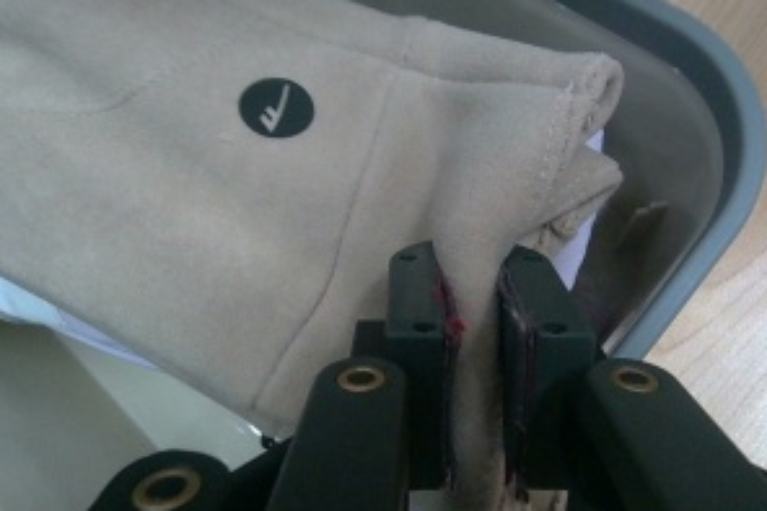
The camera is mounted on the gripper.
Q1. Does a 1.8 inches opening suffice to grasp the round dark logo across its width? Answer in JSON.
A1. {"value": true}

Q2. Identify whichever of the grey plastic tub and the round dark logo lies farther from the camera. Answer in JSON.
A2. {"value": "grey plastic tub"}

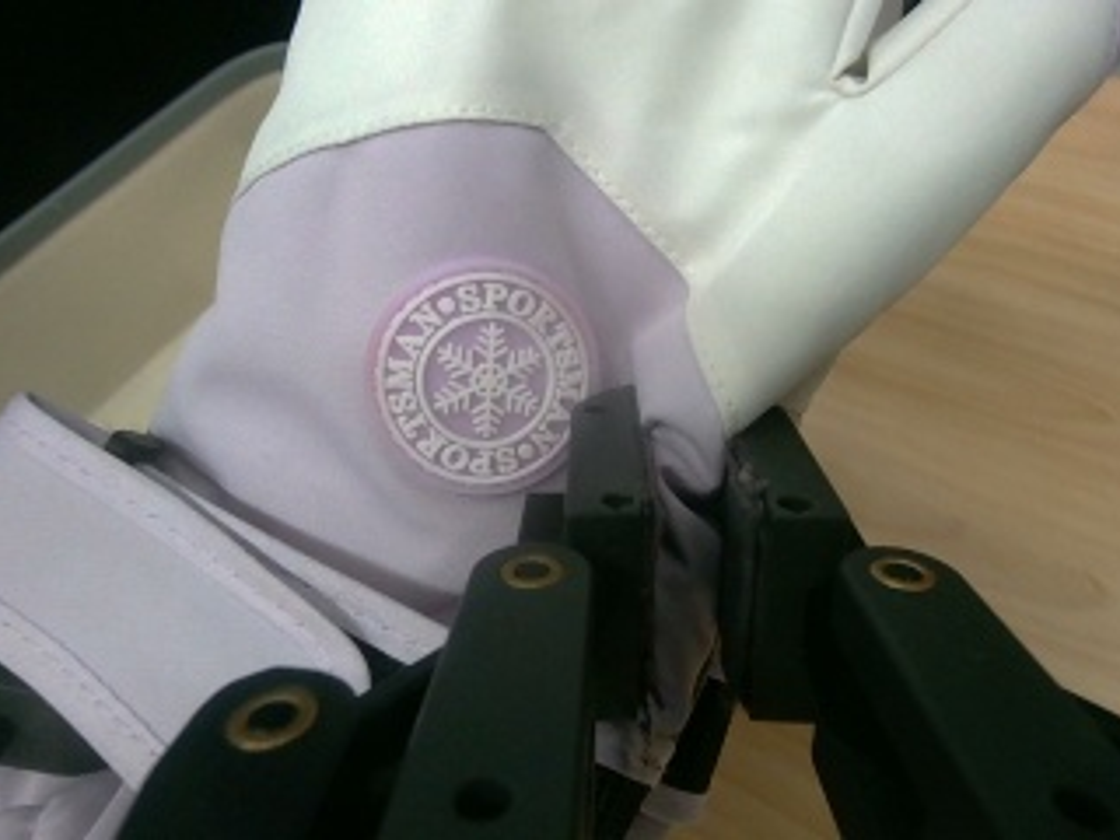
Q3. Does a 0.5 inches opening suffice to grasp the round snowflake badge across its width? Answer in JSON.
A3. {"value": false}

